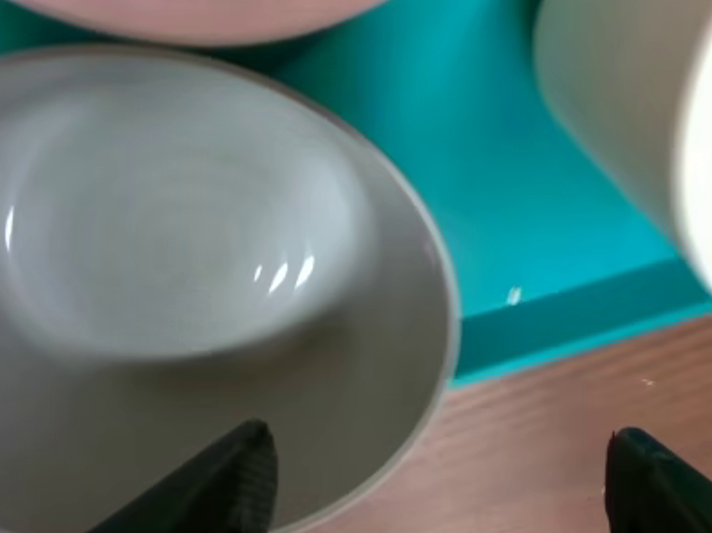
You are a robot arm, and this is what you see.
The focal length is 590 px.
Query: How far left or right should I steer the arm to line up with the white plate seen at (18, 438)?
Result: left 10.0 centimeters
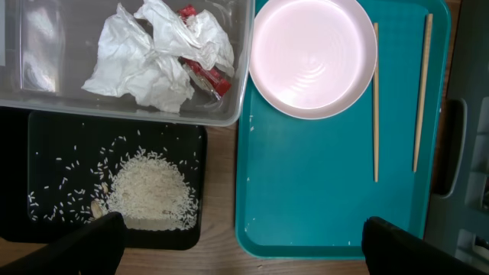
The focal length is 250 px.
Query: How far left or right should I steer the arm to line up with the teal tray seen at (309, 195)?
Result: right 10.2 centimeters
